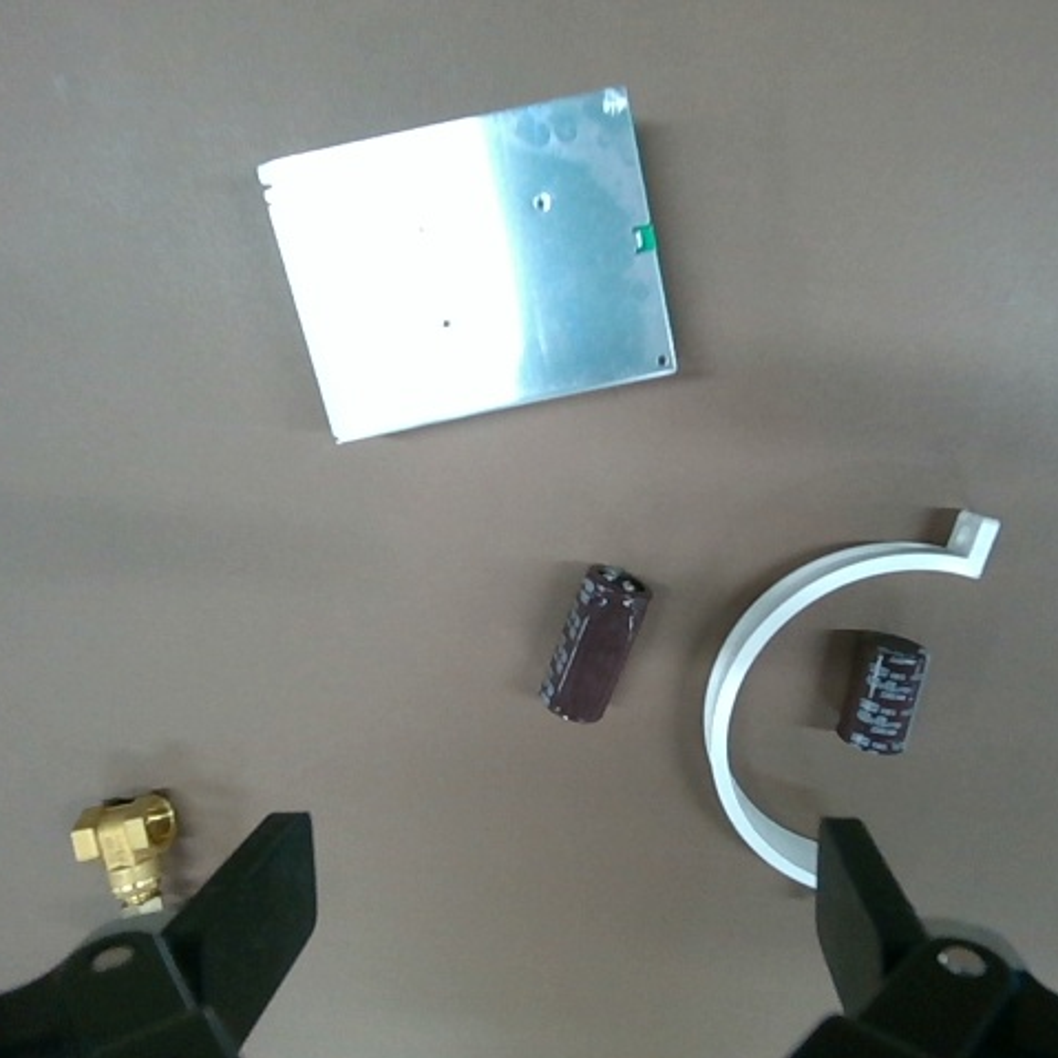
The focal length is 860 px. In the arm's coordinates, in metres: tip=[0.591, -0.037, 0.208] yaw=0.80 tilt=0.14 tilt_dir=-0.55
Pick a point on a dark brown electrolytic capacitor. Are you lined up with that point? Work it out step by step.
Dark brown electrolytic capacitor: pixel (608, 608)
Spot straight below the gripper: (579, 584)
Gap right in the image ≈ 0.013 m
Gap up in the image ≈ -0.009 m
Image right, in the arm's axes = (cos(yaw), sin(yaw)) = (cos(0.80), sin(0.80)) = (0.697, 0.717)
Image up, in the arm's axes = (-sin(yaw), cos(yaw)) = (-0.717, 0.697)
Move = gap right × image right + gap up × image up = 0.013 × (0.697, 0.717) + (-0.009) × (-0.717, 0.697) = (0.016, 0.003) m
Goal = tip + move = (0.591, -0.037) + (0.016, 0.003) = (0.607, -0.034) m
Length of the move = √(0.016² + 0.003²) = 0.016 m
Lined up (within 0.02 m)? 0.016 < 0.02, so yes
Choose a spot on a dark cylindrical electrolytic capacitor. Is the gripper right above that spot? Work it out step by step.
Dark cylindrical electrolytic capacitor: pixel (889, 663)
Spot straight below the gripper: (579, 584)
Gap right in the image ≈ 0.129 m
Gap up in the image ≈ -0.035 m
Image right, in the arm's axes = (cos(yaw), sin(yaw)) = (cos(0.80), sin(0.80)) = (0.697, 0.717)
Image up, in the arm's axes = (-sin(yaw), cos(yaw)) = (-0.717, 0.697)
Move = gap right × image right + gap up × image up = 0.129 × (0.697, 0.717) + (-0.035) × (-0.717, 0.697) = (0.115, 0.068) m
Goal = tip + move = (0.591, -0.037) + (0.115, 0.068) = (0.706, 0.031) m
Length of the move = √(0.115² + 0.068²) = 0.134 m
Lined up (within 0.02 m)? 0.134 ≥ 0.02, so no
